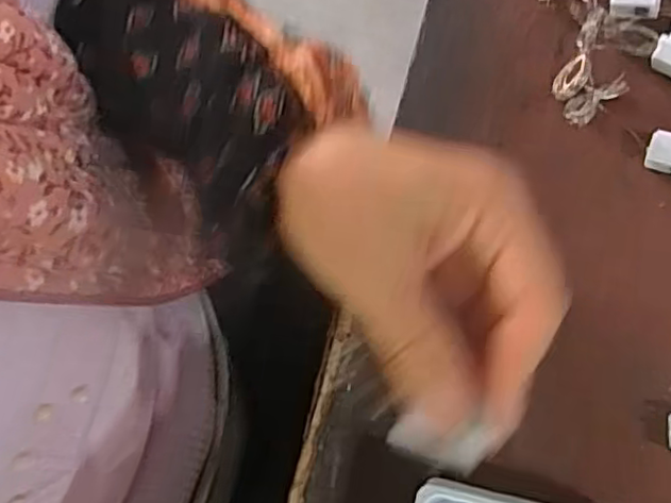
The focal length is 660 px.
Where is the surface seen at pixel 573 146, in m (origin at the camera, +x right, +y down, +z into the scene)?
(0.129, -0.057, 0.341)

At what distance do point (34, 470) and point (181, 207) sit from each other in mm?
152

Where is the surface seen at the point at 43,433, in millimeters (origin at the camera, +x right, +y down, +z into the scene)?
(-102, 64, 270)

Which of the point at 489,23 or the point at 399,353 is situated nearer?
the point at 399,353

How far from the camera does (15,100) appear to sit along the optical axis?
0.242m

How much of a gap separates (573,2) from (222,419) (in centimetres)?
30.5

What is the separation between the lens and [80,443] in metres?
0.289

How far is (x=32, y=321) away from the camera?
251 millimetres

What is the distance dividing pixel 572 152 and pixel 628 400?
130mm

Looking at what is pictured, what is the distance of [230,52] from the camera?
0.872ft

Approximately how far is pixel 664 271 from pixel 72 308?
26.3 centimetres

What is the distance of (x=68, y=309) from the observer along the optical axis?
0.867 feet

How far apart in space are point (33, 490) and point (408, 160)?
17.9cm

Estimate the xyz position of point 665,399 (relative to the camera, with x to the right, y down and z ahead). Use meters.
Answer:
(0.155, 0.070, 0.299)

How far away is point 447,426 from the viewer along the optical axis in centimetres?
20.7

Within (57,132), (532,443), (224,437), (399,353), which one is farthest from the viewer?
(224,437)

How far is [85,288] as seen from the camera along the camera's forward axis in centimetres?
27.0

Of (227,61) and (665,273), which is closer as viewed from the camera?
(227,61)

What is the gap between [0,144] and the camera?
0.235m

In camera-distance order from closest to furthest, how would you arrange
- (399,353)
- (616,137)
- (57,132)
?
(399,353), (57,132), (616,137)

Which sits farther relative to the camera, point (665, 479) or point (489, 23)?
point (489, 23)

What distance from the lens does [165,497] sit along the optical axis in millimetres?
370

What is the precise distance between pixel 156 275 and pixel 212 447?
11.1 cm
